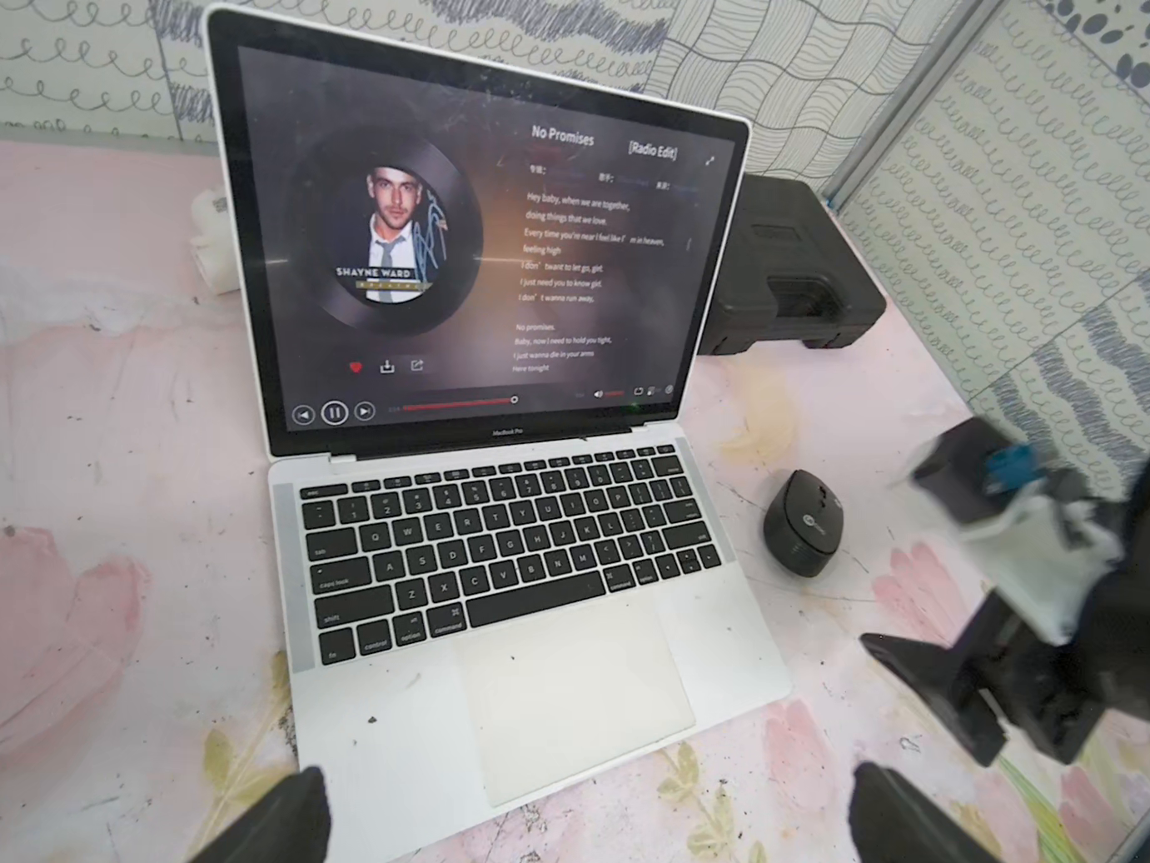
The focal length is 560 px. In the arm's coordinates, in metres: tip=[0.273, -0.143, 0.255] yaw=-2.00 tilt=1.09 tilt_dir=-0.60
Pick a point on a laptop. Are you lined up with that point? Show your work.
Laptop: at (510, 537)
Where the gripper would land if lowered straight down: (438, 862)
Offset right in the image ≈ 0.019 m
Offset up in the image ≈ 0.169 m
Image right, in the arm's axes = (cos(yaw), sin(yaw)) = (cos(-2.00), sin(-2.00)) = (-0.416, -0.909)
Image up, in the arm's axes = (-sin(yaw), cos(yaw)) = (0.909, -0.416)
Move = offset right × image right + offset up × image up = 0.019 × (-0.416, -0.909) + 0.169 × (0.909, -0.416) = (0.146, -0.088) m
Target = tip + move = (0.273, -0.143) + (0.146, -0.088) = (0.419, -0.231) m
Distance to move = √(0.146² + (-0.088)²) = 0.170 m
Lined up (within 0.02 m)? 0.170 ≥ 0.02, so no
